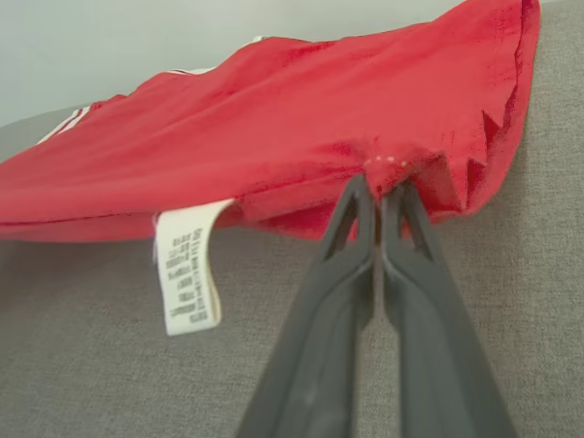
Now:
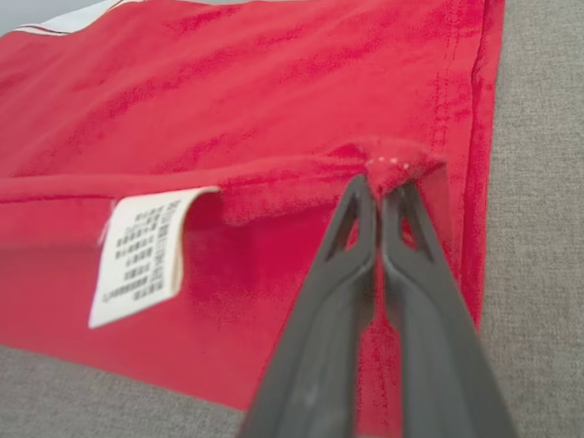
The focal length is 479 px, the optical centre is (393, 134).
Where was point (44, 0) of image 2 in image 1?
[160, 67]
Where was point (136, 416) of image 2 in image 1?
[274, 327]
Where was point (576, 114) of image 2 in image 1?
out of view
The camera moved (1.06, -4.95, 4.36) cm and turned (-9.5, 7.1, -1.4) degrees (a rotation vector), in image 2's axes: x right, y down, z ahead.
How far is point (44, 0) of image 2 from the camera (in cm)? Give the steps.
In image 1: (160, 67)
Lens distortion: too large to triangulate
Depth by eye ≈ 54.5 cm
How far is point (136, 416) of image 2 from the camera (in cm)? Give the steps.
In image 1: (274, 327)
Lens distortion: small
Without the rotation = (274, 327) rotated by (9.5, -7.1, 1.4) degrees = (213, 242)
Shift in y = 242 - 416 = -174 px
Pixels from centre = 242 - 134 = 108 px
Depth = (focal length · move down - pixels from centre · move ahead) / shift = (479 · (-4.95) - 108 · 4.36) / (-174) = (-2371.05 - 470.88) / (-174) = -2841.93 / (-174) = 16.3 cm
